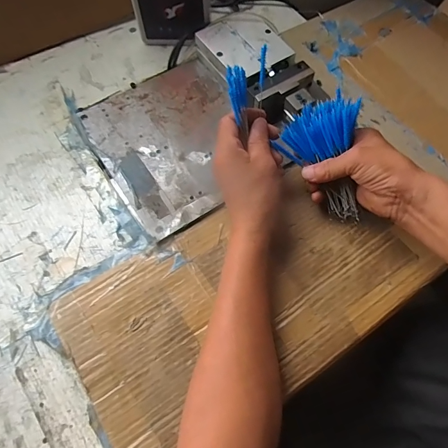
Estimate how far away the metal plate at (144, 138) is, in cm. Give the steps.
Opposite edges: (142, 81), (204, 215)
Real span ≈ 19.5 cm
Span in the image = √((204 − 142)² + (215 − 81)²) = 148 px
Focal length ≈ 360 px
Depth = focal length × real span ÷ span in the image = 360 × 19.5 ÷ 148 = 47.4 cm
